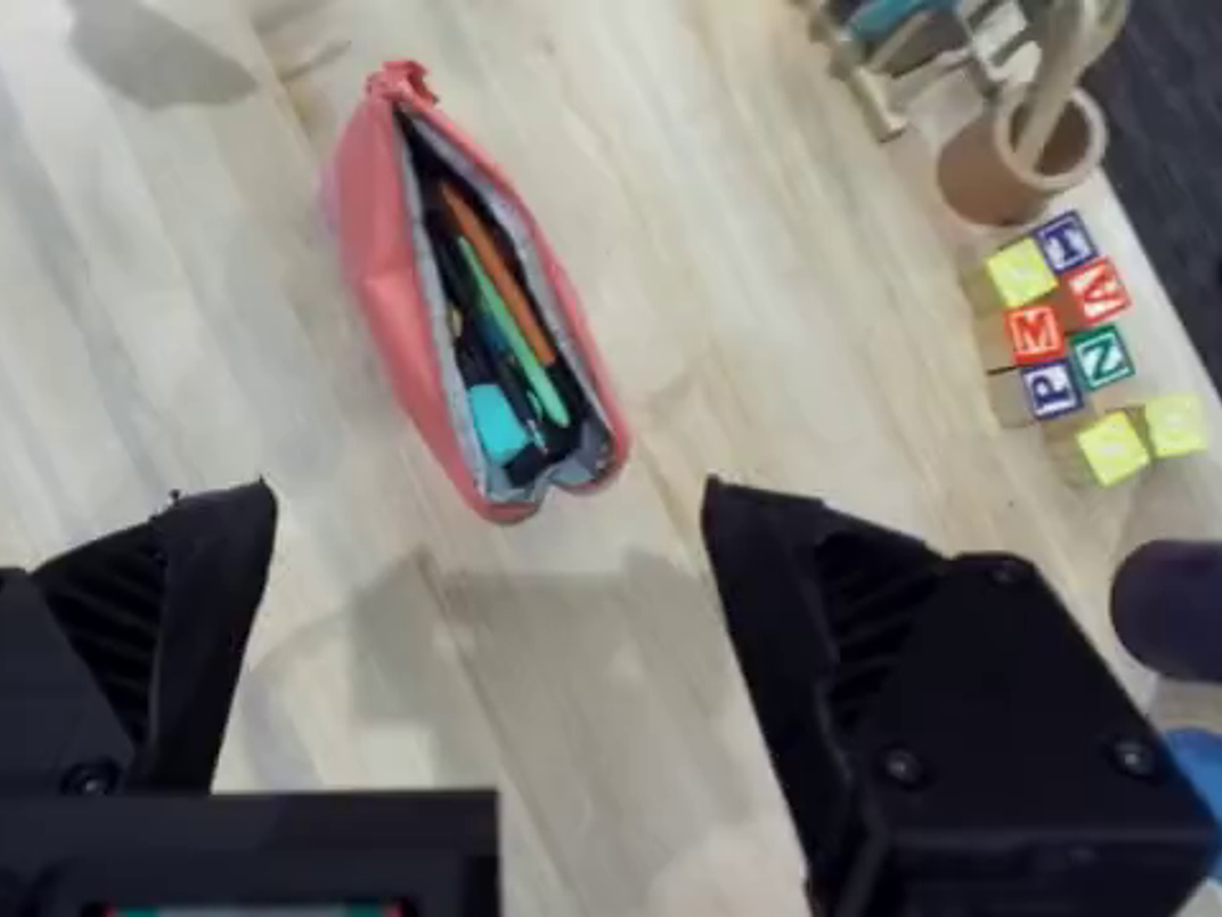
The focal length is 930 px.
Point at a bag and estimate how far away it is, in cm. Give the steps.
Position in the image: (454, 276)
Endpoints: (371, 80), (547, 487)
Apparent span = √((547 − 371)² + (487 − 80)²) = 443 px
Actual span ≈ 21.1 cm
Depth = focal length × actual span ÷ apparent span = 930 × 21.1 ÷ 443 = 44.3 cm
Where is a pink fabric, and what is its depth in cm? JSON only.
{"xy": [362, 192], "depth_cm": 44.6}
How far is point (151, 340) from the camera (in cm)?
50.4
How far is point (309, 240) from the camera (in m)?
0.512
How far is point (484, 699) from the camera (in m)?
0.497
